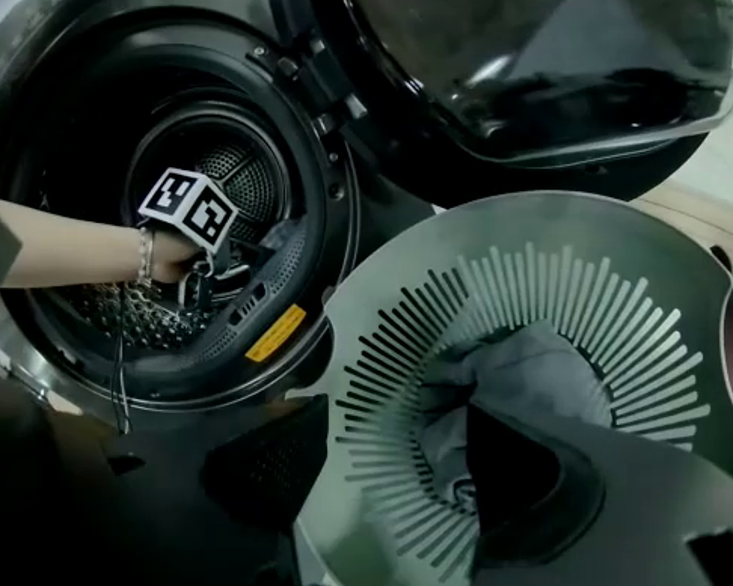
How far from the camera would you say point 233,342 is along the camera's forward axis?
0.970ft

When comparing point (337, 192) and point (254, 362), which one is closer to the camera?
point (337, 192)

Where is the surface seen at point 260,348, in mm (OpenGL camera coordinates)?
(-149, -77, -304)

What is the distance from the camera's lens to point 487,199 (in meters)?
0.190

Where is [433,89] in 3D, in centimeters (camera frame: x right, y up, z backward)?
(4.0, 13.6, -11.5)

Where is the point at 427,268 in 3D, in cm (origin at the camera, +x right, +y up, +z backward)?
(7.4, 3.0, -26.9)

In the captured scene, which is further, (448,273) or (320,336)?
(320,336)

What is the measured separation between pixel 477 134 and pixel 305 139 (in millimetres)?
179

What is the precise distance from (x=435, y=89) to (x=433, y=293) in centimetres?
22.9

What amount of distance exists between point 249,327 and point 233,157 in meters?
0.533

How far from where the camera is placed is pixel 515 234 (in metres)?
0.204

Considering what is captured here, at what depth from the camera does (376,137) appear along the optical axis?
0.189m

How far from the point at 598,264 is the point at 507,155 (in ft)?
0.464

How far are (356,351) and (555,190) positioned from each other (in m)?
0.270

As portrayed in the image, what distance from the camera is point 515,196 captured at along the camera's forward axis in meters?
0.174

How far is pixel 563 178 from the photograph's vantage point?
14.1 cm

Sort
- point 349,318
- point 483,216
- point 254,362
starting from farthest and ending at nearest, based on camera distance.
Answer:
point 254,362 > point 349,318 > point 483,216

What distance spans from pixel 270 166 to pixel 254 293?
0.479m

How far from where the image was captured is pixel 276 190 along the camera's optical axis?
635 mm

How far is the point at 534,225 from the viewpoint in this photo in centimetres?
18.3

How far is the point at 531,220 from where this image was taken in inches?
7.15

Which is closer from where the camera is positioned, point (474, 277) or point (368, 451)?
point (368, 451)

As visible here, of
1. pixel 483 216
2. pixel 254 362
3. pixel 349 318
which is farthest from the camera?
pixel 254 362
